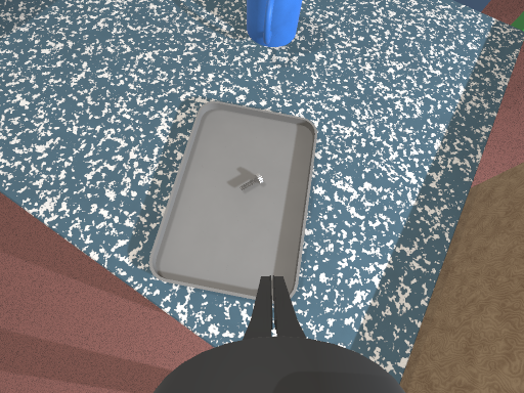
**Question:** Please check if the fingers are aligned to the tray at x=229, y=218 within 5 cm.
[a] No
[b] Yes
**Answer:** [a]

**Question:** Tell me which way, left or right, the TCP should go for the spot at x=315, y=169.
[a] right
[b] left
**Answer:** [a]

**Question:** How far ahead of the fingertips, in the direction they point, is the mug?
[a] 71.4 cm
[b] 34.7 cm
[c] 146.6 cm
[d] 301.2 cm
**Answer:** [b]

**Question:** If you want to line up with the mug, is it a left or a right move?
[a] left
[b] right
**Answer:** [b]

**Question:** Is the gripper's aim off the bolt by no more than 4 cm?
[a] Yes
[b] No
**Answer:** [a]

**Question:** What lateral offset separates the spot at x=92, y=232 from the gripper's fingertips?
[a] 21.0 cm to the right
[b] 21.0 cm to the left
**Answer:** [b]

